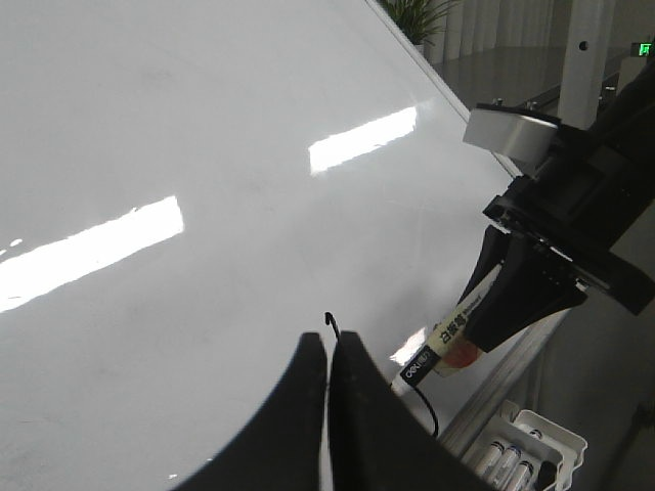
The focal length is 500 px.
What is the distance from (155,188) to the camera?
0.337 m

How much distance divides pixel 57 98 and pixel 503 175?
0.458 m

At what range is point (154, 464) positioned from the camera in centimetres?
25.6

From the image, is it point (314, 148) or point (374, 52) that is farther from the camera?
point (374, 52)

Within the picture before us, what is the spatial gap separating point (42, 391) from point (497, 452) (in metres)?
0.456

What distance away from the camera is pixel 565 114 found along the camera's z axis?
56.3 cm

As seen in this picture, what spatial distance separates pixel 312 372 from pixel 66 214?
10.10 inches

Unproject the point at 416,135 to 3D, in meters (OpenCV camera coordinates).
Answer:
(0.094, -0.096, 0.539)

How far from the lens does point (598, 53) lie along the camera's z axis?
52.6cm

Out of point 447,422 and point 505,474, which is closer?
point 447,422

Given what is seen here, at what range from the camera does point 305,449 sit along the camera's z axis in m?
0.069

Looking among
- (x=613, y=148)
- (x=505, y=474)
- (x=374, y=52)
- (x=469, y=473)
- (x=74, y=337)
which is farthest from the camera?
(x=374, y=52)

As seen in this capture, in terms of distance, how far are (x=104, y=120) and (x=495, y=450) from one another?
49.0 centimetres

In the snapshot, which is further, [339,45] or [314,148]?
[339,45]

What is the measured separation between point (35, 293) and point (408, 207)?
30.9cm

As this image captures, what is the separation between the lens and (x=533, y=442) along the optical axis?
0.542 metres

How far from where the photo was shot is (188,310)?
0.306 m

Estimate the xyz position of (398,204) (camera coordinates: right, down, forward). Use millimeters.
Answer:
(65, -19, 463)

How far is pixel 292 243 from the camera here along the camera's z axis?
372mm

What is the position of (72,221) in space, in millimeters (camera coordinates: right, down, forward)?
(-149, -2, 296)

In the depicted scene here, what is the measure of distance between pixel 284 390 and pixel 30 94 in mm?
317

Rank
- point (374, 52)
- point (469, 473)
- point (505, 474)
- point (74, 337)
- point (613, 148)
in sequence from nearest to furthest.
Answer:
point (469, 473), point (74, 337), point (613, 148), point (505, 474), point (374, 52)

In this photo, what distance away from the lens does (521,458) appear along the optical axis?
1.740ft
